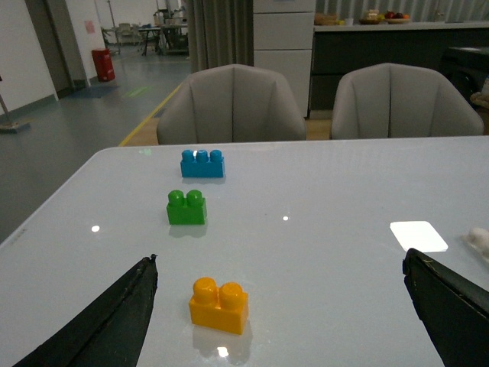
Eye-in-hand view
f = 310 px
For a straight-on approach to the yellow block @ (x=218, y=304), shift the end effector 3.8 cm left and 22.4 cm down.
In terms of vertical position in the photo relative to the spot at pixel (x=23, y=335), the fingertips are further up.
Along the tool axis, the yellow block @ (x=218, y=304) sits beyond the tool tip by 16.1 cm.
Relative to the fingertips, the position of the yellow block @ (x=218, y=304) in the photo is lower.
